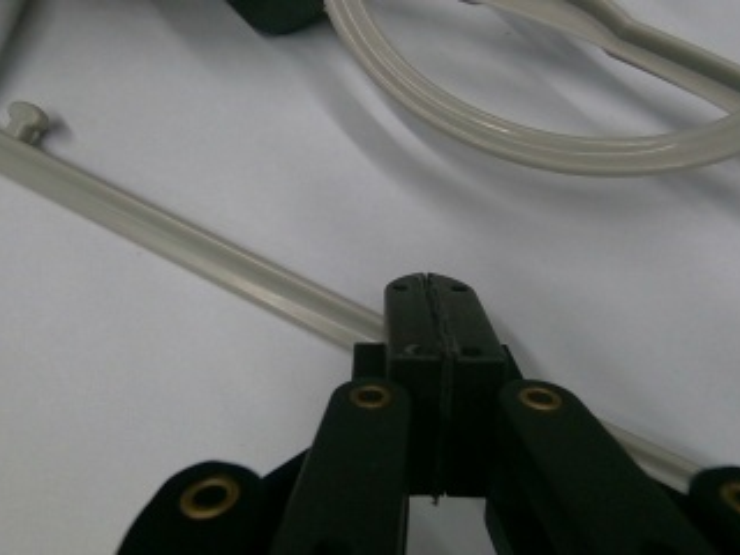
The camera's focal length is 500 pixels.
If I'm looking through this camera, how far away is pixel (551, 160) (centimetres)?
13.4
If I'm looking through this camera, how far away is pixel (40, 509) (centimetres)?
11.0
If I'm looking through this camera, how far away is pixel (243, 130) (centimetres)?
14.8
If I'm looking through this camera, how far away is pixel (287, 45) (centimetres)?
16.0
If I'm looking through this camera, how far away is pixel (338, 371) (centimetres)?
11.7
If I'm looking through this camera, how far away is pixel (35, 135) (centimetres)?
15.0
